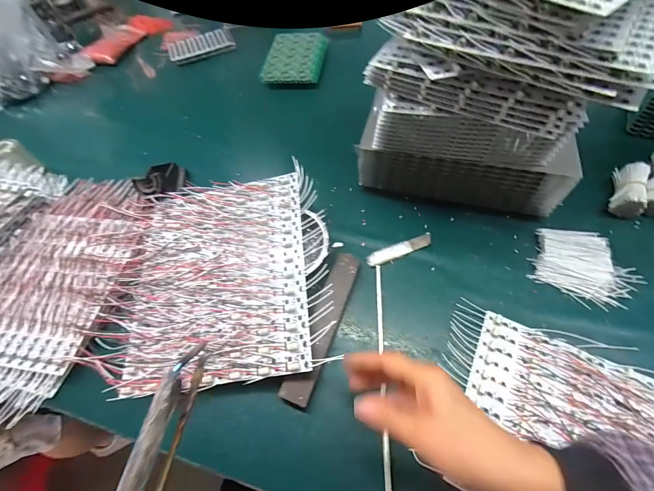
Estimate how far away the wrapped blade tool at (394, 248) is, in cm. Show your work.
Edge pixels: (367, 262), (430, 238)
Real size across the line of sight ≈ 10.1 cm
Size in the image = √((430 − 367)² + (262 − 238)²) = 67 px
Focal length ≈ 300 px
Depth = focal length × real size / size in the image = 300 × 10.1 / 67 = 45.2 cm
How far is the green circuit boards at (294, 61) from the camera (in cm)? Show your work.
Edge pixels: (265, 58), (325, 58)
Real size across the line of sight ≈ 14.7 cm
Size in the image = 325 − 265 = 60 px
Depth = focal length × real size / size in the image = 300 × 14.7 / 60 = 73.5 cm
